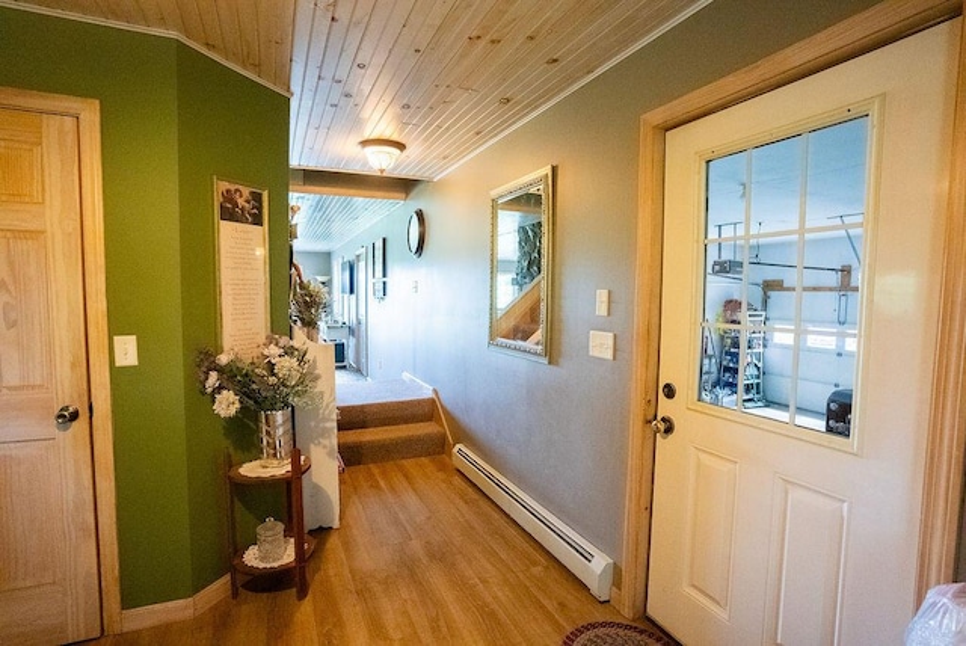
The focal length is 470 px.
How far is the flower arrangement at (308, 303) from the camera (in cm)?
301.6
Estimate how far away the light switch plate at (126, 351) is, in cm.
177.6
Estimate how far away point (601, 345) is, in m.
2.10
